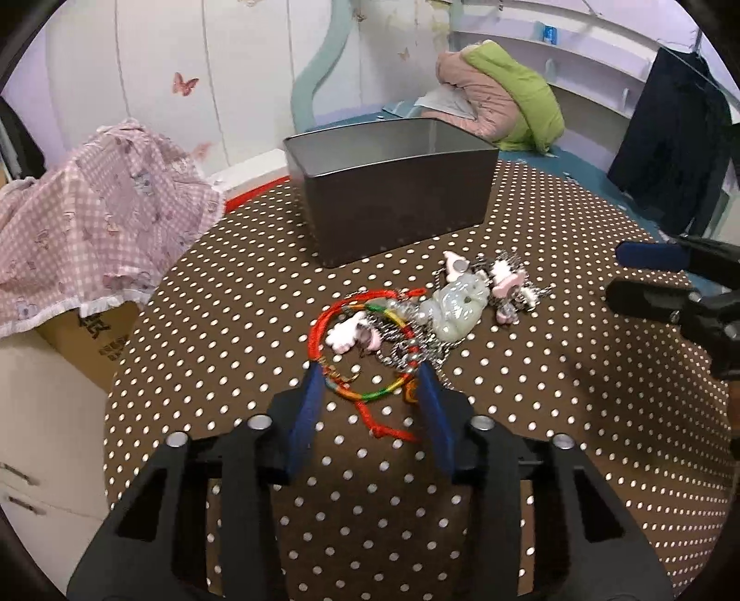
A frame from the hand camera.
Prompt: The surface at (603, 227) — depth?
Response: 22.6 cm

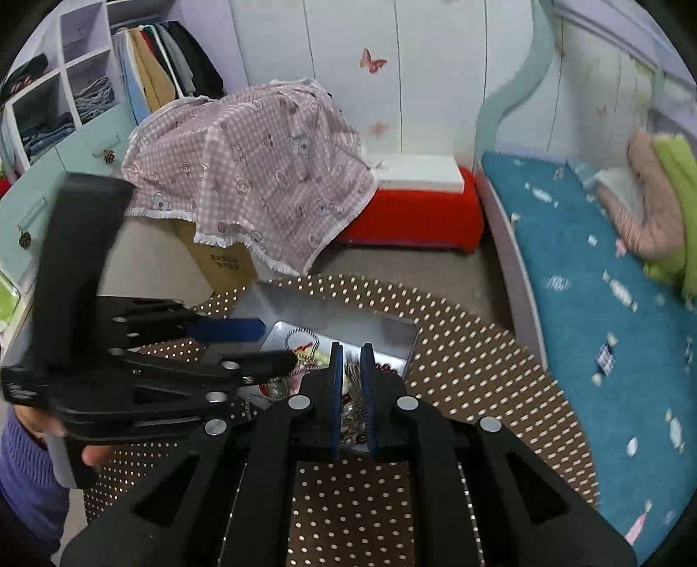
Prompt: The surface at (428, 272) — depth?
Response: 121.0 cm

